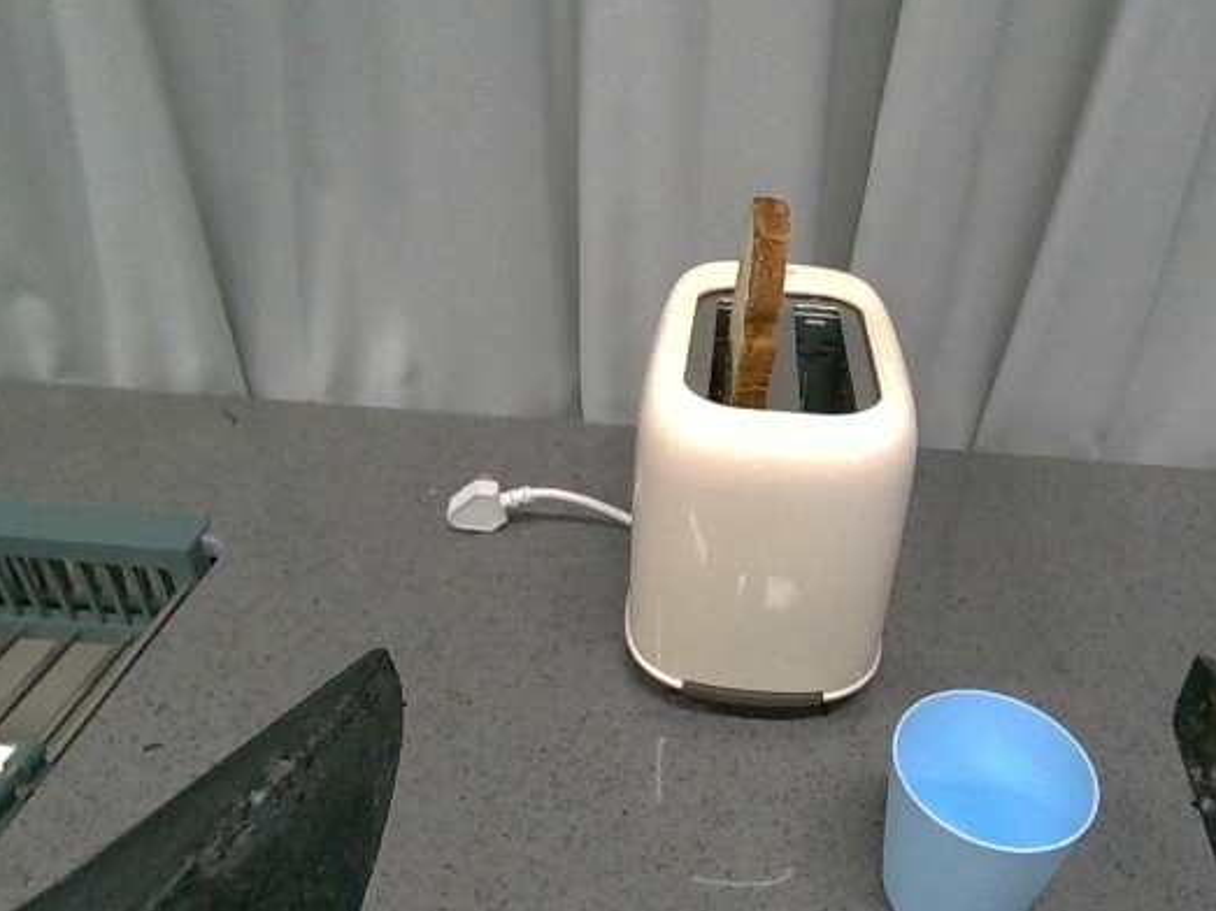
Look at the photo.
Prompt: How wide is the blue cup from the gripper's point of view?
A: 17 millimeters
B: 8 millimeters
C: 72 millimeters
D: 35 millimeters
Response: C

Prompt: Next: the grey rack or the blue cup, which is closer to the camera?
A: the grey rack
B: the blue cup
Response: B

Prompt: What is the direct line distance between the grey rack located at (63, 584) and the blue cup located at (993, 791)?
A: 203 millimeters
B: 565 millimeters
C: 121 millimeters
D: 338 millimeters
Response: B

